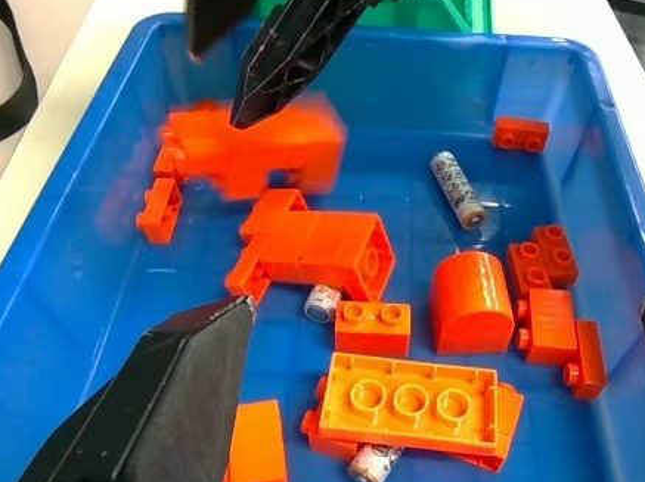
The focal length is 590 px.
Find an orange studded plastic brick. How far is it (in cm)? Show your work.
Pixel: (380, 400)
Edges: (403, 446), (413, 362)
Apparent size = sqrt((413 - 403)^2 + (446 - 362)^2) = 85 px
Actual size: about 3.0 cm
Distance = focal length * actual size / apparent size = 590 * 3.0 / 85 = 20.8 cm
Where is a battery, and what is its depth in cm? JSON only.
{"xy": [446, 167], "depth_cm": 29.5}
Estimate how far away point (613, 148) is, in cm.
24.7
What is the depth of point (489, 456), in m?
0.209
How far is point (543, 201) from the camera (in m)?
0.300
